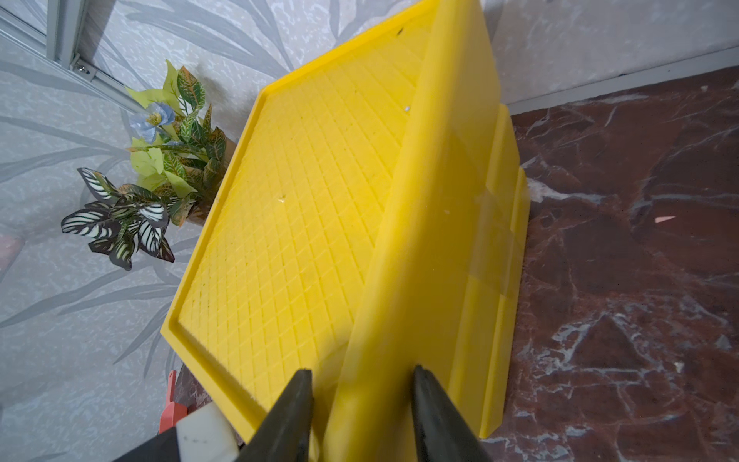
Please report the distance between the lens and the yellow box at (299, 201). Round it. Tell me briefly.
The yellow box at (299, 201) sits about 15 centimeters away.

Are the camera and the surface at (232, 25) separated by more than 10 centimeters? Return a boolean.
True

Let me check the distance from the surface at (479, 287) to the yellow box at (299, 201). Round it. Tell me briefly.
About 12 centimeters, straight-line.

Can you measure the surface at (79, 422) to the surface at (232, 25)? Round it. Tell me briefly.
Best guess: 77 centimeters.

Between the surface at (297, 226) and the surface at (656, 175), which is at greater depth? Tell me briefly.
The surface at (656, 175) sits farther back.

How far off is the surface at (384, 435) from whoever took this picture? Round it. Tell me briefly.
Close to 8 centimeters.

